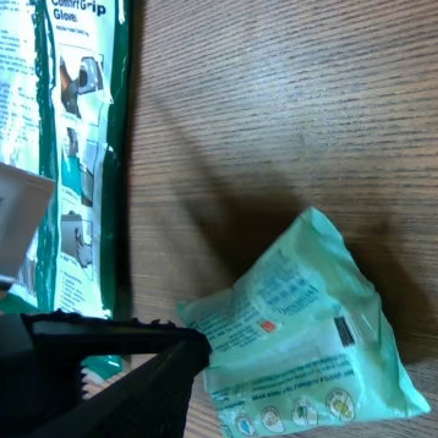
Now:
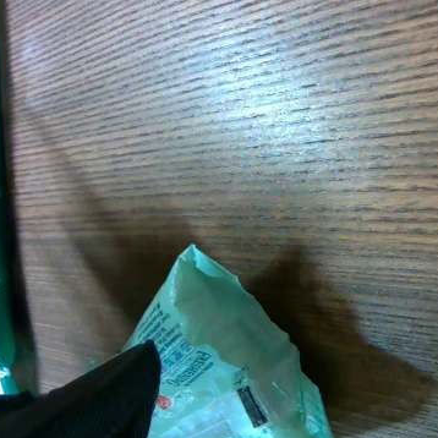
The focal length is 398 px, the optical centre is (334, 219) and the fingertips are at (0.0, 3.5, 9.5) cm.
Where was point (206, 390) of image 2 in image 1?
[305, 318]
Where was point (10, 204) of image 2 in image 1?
[126, 174]
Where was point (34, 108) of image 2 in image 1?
[158, 95]
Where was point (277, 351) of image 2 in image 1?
[365, 294]
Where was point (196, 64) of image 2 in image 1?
[304, 60]
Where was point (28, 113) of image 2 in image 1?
[152, 99]
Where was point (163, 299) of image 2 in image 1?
[284, 246]
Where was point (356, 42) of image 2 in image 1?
[434, 45]
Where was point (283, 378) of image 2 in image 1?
[369, 314]
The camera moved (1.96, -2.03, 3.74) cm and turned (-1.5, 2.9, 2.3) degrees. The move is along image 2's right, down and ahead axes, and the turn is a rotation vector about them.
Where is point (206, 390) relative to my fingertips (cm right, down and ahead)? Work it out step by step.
Match in image 1: (305, 318)
Lens distortion: small
Corrected for the turn = (305, 318) rotated by (1.5, -2.9, -2.3) degrees = (289, 309)
Parallax in x = 289 - 206 = 83 px
Pixels from centre = 289 - 334 = -45 px
Depth = (focal length × move right - pixels from centre × move ahead) / parallax = (398 × 1.96 - (-45) × 3.74) / 83 = (780.08 - (-168.3)) / 83 = 948.38 / 83 = 11.4 cm
Right of the camera = (x - centre x) × depth / focal length = (206 - 334) × 11.4 / 398 = -3.7 cm
Down from the camera = (y - centre y) × depth / focal length = (390 - 219) × 11.4 / 398 = 4.9 cm
From the fingertips = (right, down, depth) - fingertips = (-3.7, 4.9, 11.4) - (0.0, 3.5, 9.5) = (-3.7, 1.4, 1.9) cm
Between the fingers? no
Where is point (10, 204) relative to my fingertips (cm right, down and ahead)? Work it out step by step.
Match in image 1: (126, 174)
Lens distortion: small
Corrected for the turn = (126, 174) rotated by (1.5, -2.9, -2.3) degrees = (97, 171)
Parallax in x = 97 - 10 = 87 px
Pixels from centre = 97 - 334 = -237 px
Depth = (focal length × move right - pixels from centre × move ahead) / parallax = (398 × 1.96 - (-237) × 3.74) / 87 = (780.08 - (-886.38)) / 87 = 1666.46 / 87 = 19.2 cm
Right of the camera ≈ -15.9 cm
Down from the camera ≈ -0.7 cm
From the fingertips = (right, down, depth) - fingertips = (-15.9, -0.7, 19.2) - (0.0, 3.5, 9.5) = (-15.9, -4.2, 9.7) cm
Between the fingers? no
